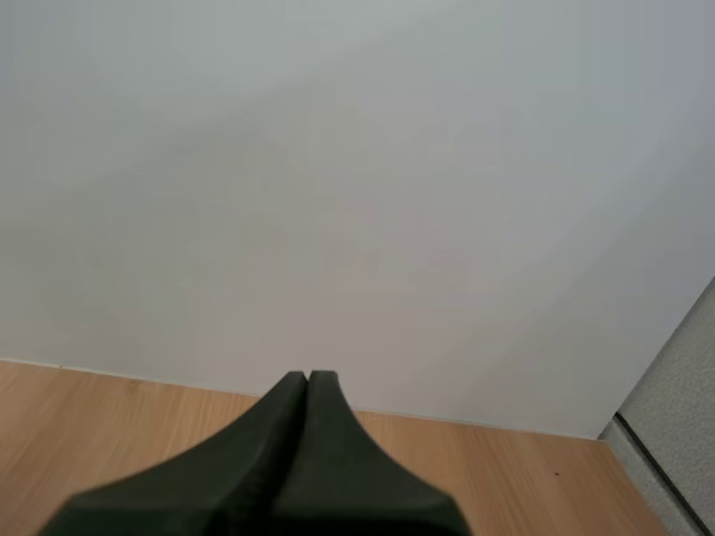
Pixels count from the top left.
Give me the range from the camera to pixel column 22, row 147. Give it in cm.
Roughly 32.0 centimeters from the viewpoint.
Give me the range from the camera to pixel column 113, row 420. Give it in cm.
Roughly 38.9 centimeters from the viewpoint.
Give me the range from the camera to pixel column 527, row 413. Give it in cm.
Roughly 49.5 centimeters from the viewpoint.
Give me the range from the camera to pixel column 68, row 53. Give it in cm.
Roughly 29.1 centimeters from the viewpoint.
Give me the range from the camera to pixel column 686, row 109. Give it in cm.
Roughly 33.3 centimeters from the viewpoint.
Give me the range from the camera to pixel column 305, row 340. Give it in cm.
Roughly 42.4 centimeters from the viewpoint.
